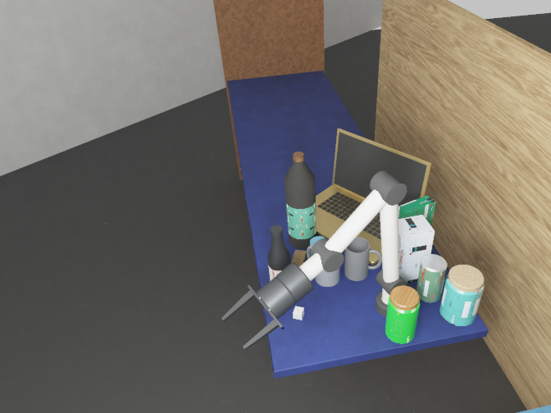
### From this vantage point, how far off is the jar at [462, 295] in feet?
3.5

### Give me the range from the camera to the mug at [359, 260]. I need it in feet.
4.0

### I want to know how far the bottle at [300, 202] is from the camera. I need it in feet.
4.3

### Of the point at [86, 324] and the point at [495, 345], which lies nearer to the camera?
point at [495, 345]

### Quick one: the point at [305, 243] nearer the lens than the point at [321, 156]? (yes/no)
yes

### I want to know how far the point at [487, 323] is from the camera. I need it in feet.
5.9

